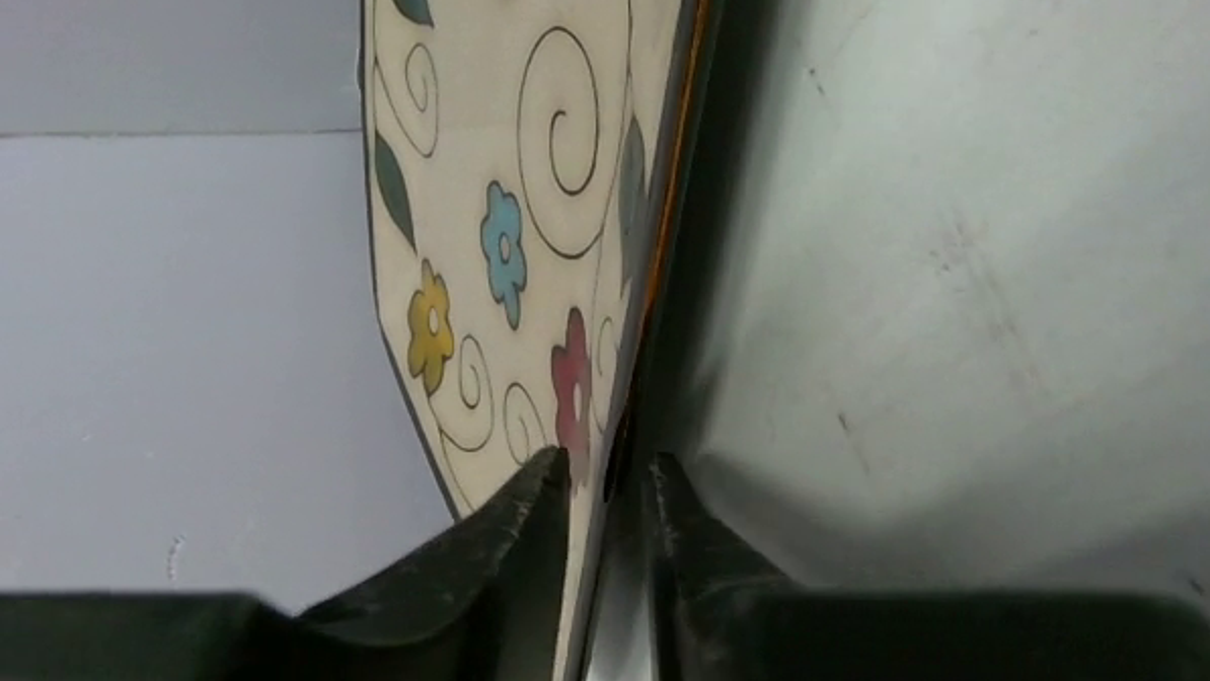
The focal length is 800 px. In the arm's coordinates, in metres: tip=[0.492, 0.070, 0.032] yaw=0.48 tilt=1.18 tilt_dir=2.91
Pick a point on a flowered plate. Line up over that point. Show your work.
Flowered plate: at (534, 13)
Spot straight below the gripper: (605, 469)
Error right in the picture ~ -0.040 m
Error up in the picture ~ 0.087 m
Picture right, in the arm's axes = (cos(yaw), sin(yaw)) = (cos(0.48), sin(0.48)) = (0.887, 0.462)
Picture up, in the arm's axes = (-sin(yaw), cos(yaw)) = (-0.462, 0.887)
Move = error right * picture right + error up * picture up = -0.040 * (0.887, 0.462) + 0.087 * (-0.462, 0.887) = (-0.076, 0.059) m
New position = tip + move = (0.492, 0.070) + (-0.076, 0.059) = (0.416, 0.129) m
Distance to move = sqrt((-0.076)**2 + 0.059**2) = 0.096 m
Lined up before the move (within 0.02 m)? 0.096 >= 0.02, so no
